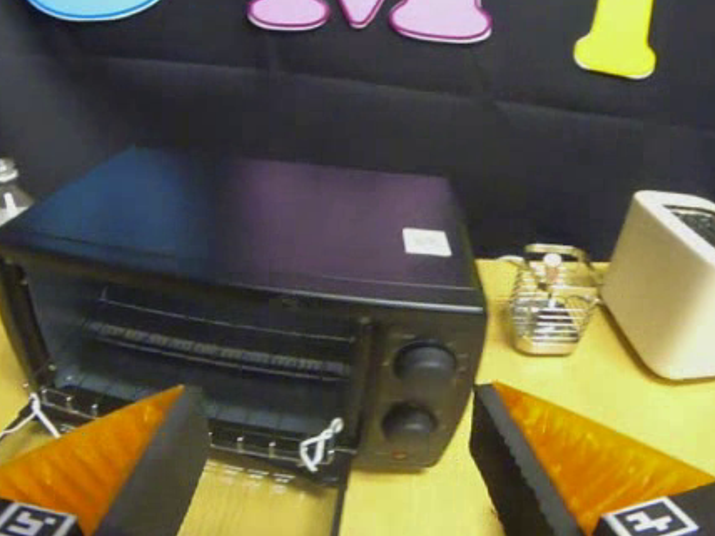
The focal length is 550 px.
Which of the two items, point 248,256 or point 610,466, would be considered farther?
point 248,256

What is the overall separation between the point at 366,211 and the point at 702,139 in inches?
30.61

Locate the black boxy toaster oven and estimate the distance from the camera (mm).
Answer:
(241,304), 306 mm

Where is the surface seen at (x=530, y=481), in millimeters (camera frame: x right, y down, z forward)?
(35, 52, 102)

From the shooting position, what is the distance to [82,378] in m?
0.416

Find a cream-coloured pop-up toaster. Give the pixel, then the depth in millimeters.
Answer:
[692,284], 458 millimeters

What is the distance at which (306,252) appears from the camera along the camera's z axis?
0.338 meters

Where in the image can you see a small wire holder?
(553, 304)

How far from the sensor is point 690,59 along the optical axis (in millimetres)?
747

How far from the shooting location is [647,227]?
20.72 inches

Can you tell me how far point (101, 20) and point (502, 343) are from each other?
745 mm

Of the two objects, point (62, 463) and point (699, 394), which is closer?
point (62, 463)

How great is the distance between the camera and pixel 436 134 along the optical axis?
2.604 feet

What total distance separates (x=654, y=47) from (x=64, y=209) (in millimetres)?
877

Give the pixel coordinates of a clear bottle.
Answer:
(5, 192)

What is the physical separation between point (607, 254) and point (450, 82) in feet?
1.525

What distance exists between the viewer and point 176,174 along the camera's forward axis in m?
0.437

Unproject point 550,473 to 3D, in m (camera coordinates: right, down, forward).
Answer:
(0.040, 0.051, 0.104)

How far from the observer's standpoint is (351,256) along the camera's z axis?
0.341m

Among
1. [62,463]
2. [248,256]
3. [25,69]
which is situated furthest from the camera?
[25,69]

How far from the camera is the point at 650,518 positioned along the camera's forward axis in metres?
0.074
